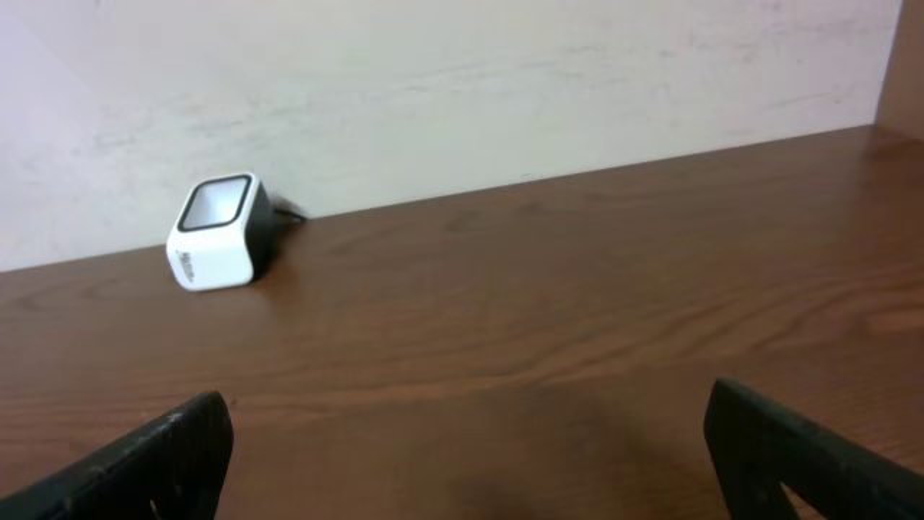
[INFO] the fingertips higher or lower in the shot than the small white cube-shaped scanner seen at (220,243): Lower
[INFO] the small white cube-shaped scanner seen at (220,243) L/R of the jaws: Left
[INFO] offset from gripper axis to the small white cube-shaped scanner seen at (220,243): 24.2 centimetres left and 11.1 centimetres down
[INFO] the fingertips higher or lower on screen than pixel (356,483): Higher
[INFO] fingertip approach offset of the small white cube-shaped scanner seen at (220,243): 36.1 centimetres
